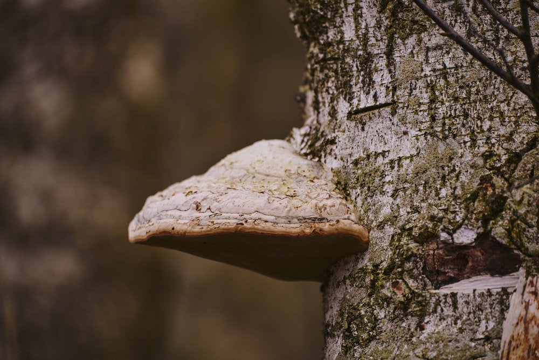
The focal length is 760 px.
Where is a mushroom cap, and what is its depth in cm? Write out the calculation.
Location: (256, 214)
Opposite edges: (140, 211), (366, 230)
Apparent size = sqrt((366 - 140)^2 + (230 - 211)^2) = 227 px
Physical size: about 15.0 cm
Depth = focal length * physical size / apparent size = 760 * 15.0 / 227 = 50.2 cm
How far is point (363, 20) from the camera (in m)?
0.532
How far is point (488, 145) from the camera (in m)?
0.484
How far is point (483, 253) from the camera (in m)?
0.466
